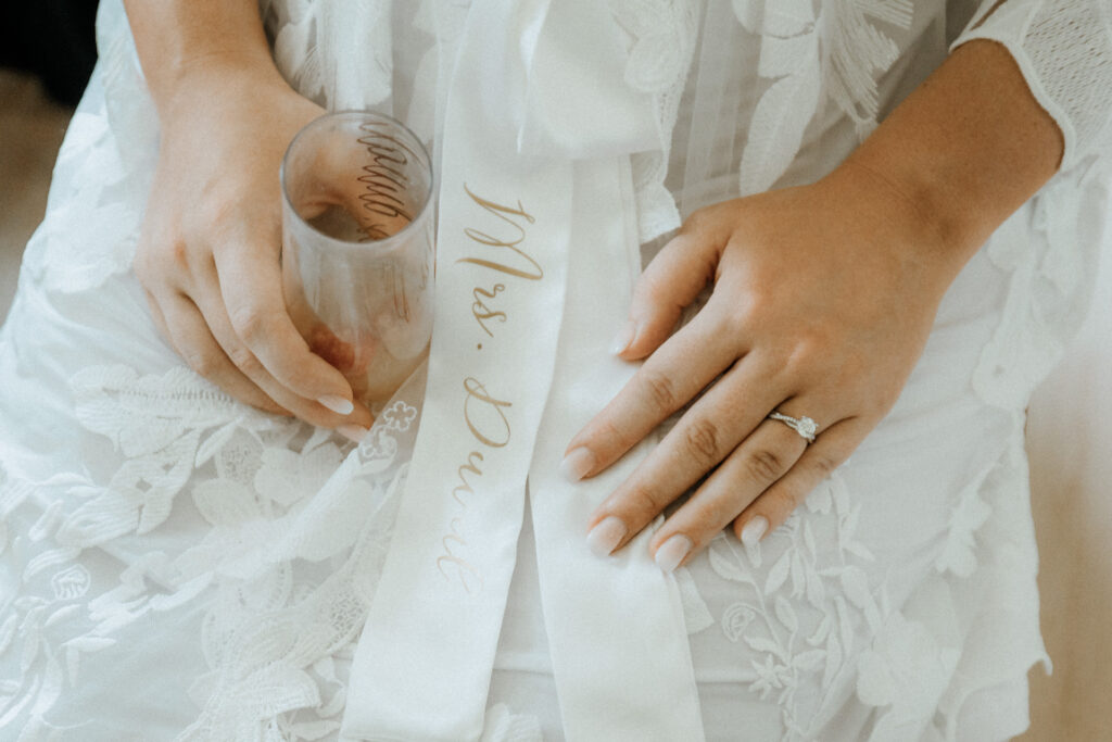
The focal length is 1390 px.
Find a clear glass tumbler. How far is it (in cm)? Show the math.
Pixel: (359, 247)
Endpoints: (349, 111), (373, 401)
Size in the image = √((373 − 349)² + (401 − 111)²) = 291 px
True size ≈ 11.0 cm
Distance from the camera = focal length × true size / size in the image = 1390 × 11.0 / 291 = 52.5 cm
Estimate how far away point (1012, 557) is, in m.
0.629
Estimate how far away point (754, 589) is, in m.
0.551
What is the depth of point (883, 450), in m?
0.593
